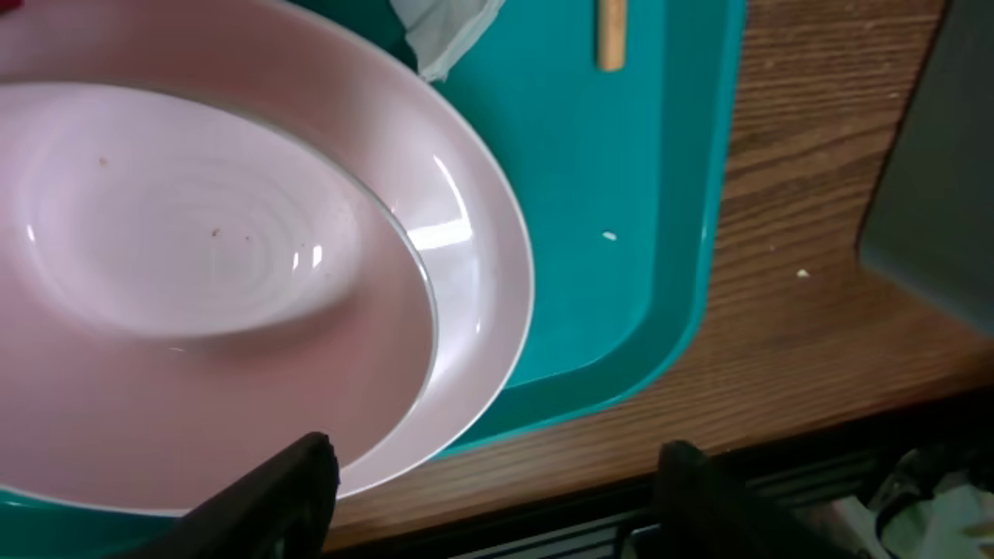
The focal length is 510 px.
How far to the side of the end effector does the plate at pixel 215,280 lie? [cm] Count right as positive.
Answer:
-8.4
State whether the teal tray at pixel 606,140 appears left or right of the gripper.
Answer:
right
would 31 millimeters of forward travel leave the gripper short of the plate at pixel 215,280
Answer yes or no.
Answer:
yes
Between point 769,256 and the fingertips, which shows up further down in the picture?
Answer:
the fingertips
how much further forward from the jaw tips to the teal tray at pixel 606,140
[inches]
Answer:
3.6
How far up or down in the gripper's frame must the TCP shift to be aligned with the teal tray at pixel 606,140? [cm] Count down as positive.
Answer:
-4.2
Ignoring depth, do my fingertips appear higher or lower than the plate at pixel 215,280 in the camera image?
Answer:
lower
